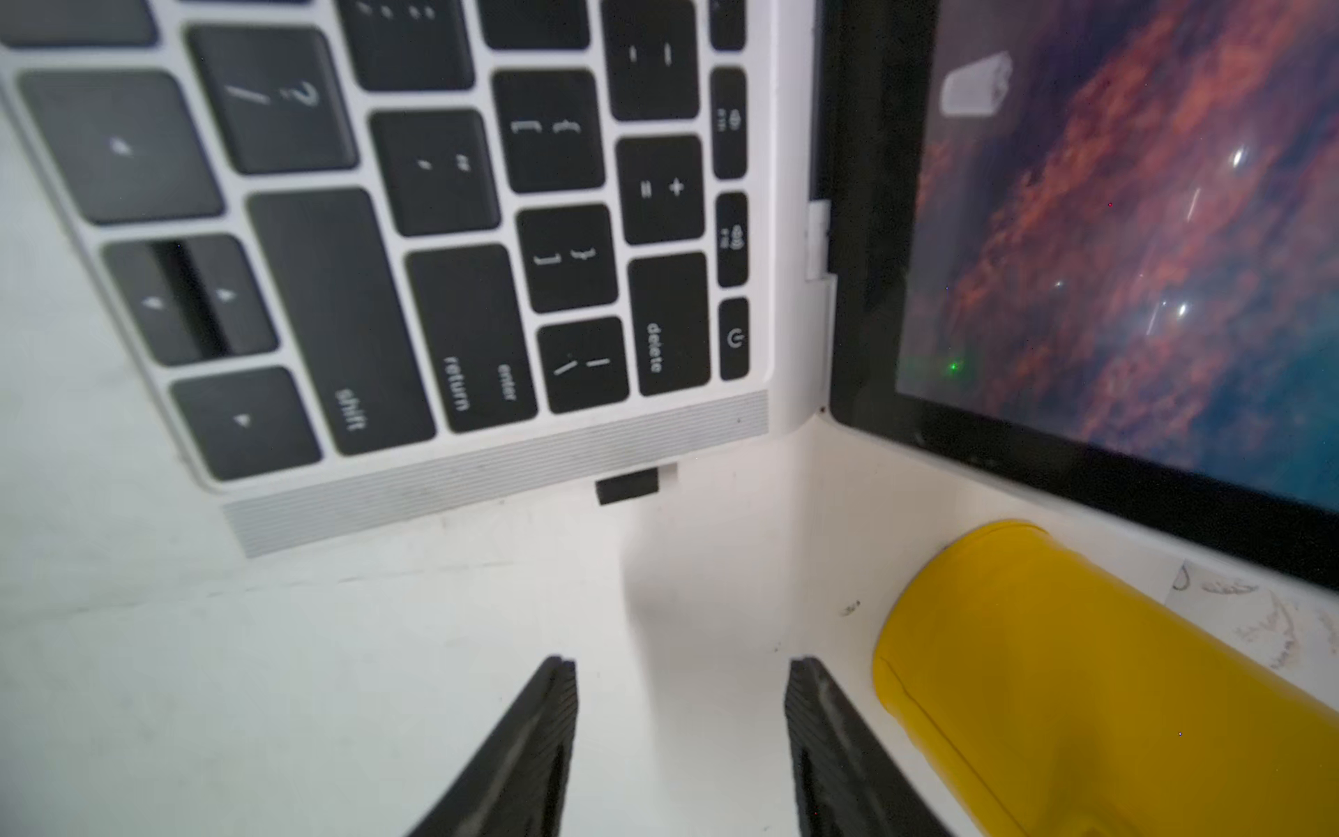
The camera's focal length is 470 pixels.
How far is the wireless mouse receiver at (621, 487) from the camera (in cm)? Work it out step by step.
True size ≈ 1.5 cm
Edges: (596, 494), (658, 479)
Size in the image = √((658 − 596)² + (494 − 479)²) = 64 px
Depth = focal length × true size / size in the image = 470 × 1.5 / 64 = 11.0 cm
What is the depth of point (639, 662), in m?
0.14
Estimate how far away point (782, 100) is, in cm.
8.8
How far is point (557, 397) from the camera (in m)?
0.10
